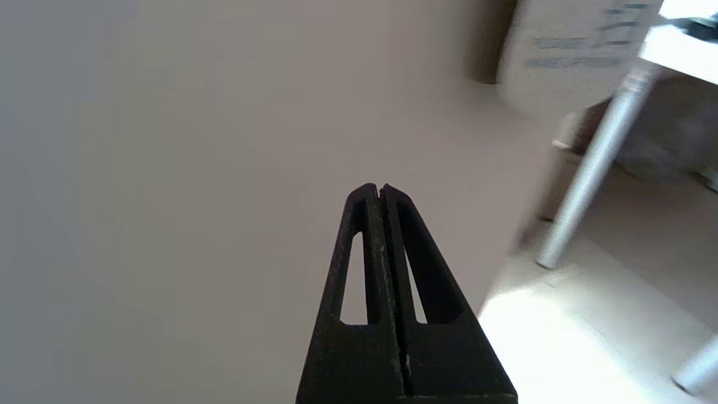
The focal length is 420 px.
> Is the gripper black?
Yes, it's black.
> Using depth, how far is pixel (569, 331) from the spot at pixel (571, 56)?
1107 millimetres
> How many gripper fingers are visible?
Two.
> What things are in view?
A gripper, a plain pale surface, metal legs, a pale item with blurry printing, and a floor with a bright patch are in view.
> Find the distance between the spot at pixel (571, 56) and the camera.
259 millimetres
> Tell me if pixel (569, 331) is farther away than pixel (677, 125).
no
